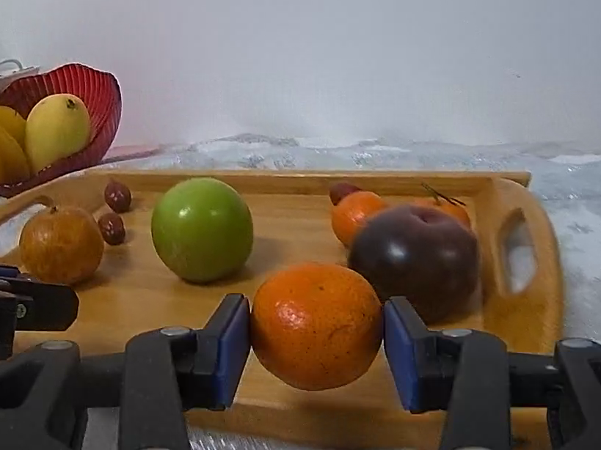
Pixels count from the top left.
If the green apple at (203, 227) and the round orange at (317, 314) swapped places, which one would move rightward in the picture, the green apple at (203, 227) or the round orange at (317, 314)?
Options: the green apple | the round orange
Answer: the green apple
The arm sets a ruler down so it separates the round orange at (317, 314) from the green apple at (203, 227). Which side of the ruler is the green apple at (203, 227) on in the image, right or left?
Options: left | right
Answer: left
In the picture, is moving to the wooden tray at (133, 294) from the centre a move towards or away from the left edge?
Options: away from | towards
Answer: towards
